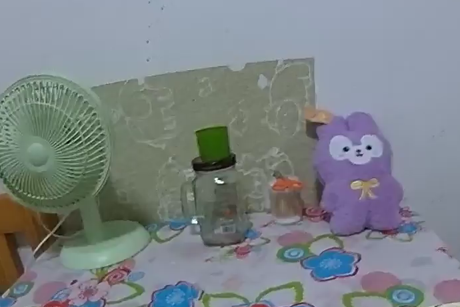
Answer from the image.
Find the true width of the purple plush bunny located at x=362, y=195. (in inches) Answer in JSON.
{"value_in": 4.6}
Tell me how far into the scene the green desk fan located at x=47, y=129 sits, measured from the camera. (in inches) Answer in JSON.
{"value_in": 19.9}
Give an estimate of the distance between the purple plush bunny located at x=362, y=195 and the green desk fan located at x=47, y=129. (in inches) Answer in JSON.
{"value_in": 19.2}
